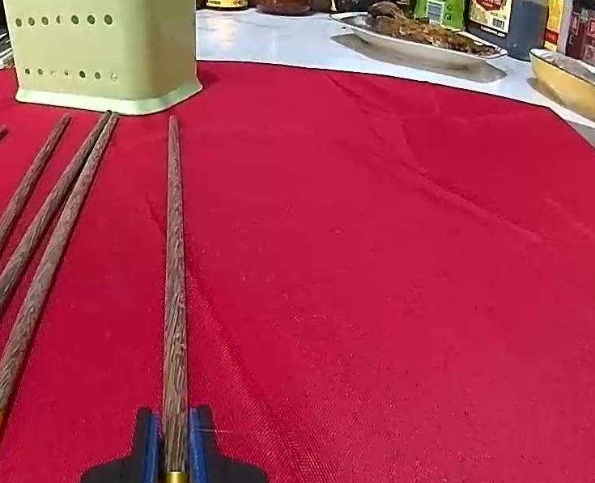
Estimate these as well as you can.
Find a green holder. Give the pixel, then the depth in centimetres. x=103, y=16, 28.3 centimeters
which one closer to camera, the spot at pixel x=537, y=271 or the spot at pixel x=354, y=431? the spot at pixel x=354, y=431
what depth is the spot at pixel x=9, y=69 at ~41.7 centimeters
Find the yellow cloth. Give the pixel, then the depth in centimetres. I can't tell, because I don't see any yellow cloth.
Give the pixel coordinates of a red cloth. x=447, y=315
